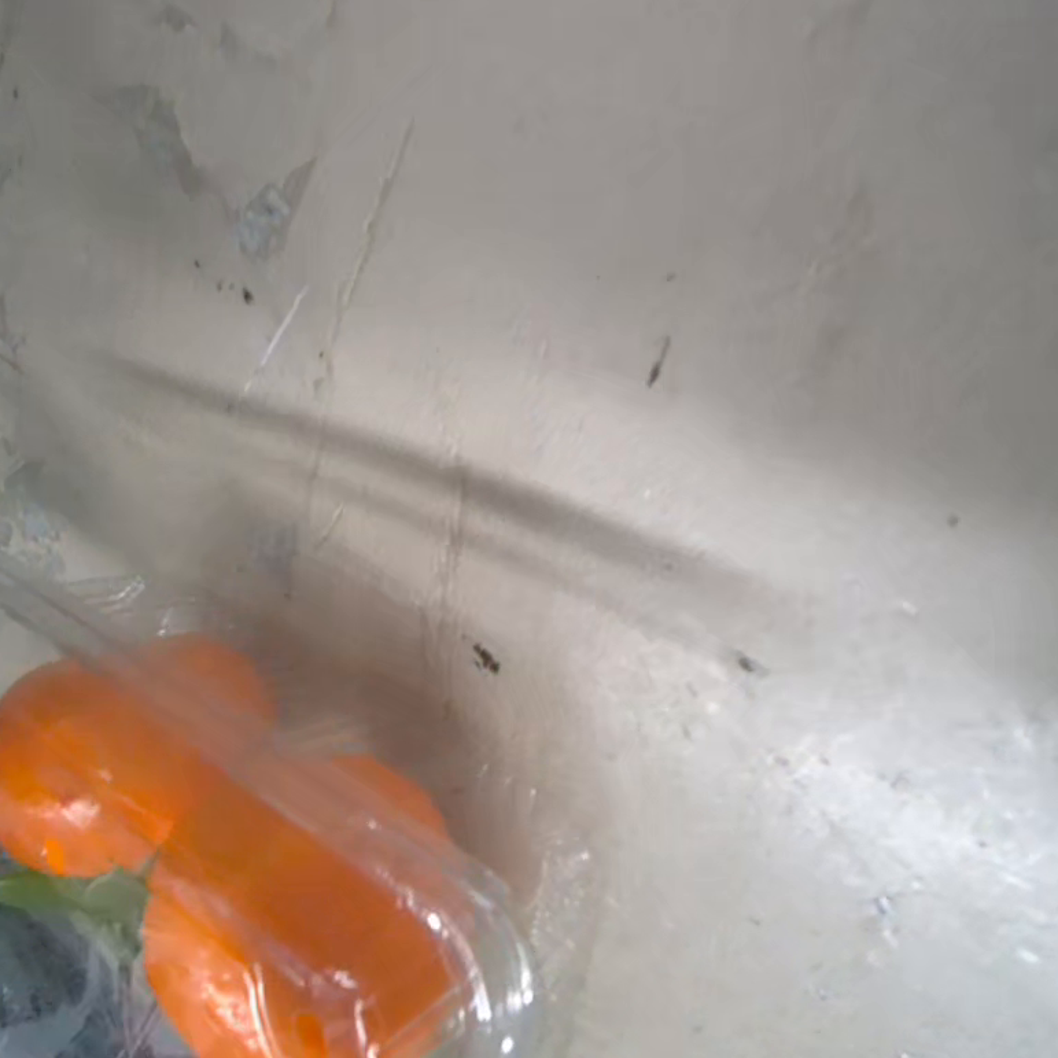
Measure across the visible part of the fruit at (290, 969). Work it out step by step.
Actual span ≈ 5.7 cm
Opposite edges: (152, 894), (432, 1048)
Apparent span = √((432 − 152)² + (1048 − 894)²) = 320 px
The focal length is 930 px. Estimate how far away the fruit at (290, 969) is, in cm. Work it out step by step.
Distance from the camera = focal length × actual span ÷ apparent span = 930 × 5.7 ÷ 320 = 16.6 cm
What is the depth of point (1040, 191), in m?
0.118
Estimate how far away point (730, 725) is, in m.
0.161
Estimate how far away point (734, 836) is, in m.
0.165
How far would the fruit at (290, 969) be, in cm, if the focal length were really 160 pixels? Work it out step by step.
Distance from the camera = focal length × actual span ÷ apparent span = 160 × 5.7 ÷ 320 = 2.9 cm
